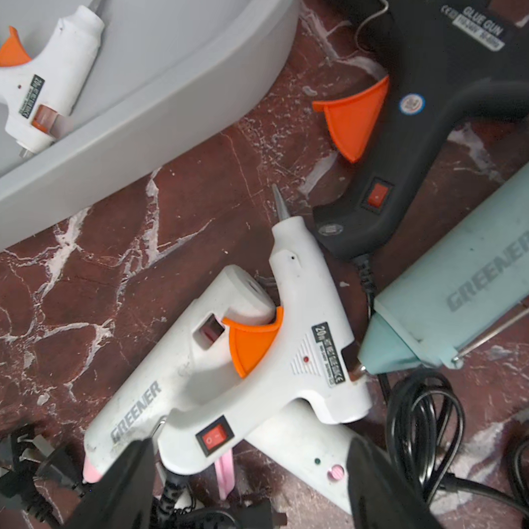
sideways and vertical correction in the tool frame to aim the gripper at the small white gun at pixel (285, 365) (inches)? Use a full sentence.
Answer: To center the small white gun at pixel (285, 365) on the tool axis, the gripper moves 0.7 in right and 1.2 in down.
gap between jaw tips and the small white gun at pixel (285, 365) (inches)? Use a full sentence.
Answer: From the fingertips, the distance to the small white gun at pixel (285, 365) comes to 3.0 in.
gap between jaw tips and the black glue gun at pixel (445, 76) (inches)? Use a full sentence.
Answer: From the fingertips, the distance to the black glue gun at pixel (445, 76) comes to 7.1 in.
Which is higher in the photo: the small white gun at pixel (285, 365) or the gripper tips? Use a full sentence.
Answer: The small white gun at pixel (285, 365) is higher in the photo.
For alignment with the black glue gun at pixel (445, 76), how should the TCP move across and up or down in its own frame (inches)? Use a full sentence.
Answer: In the gripper's frame, pointing the fingers straight at the black glue gun at pixel (445, 76) calls for a shift of 3.7 in right and 3.6 in up.
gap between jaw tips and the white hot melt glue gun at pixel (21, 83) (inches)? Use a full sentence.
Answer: From the fingertips, the distance to the white hot melt glue gun at pixel (21, 83) comes to 11.1 in.
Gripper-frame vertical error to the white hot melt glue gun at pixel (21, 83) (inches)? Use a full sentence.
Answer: The up/down move of the end effector in its own frame that lines it up with the white hot melt glue gun at pixel (21, 83) is 3.6 in up.
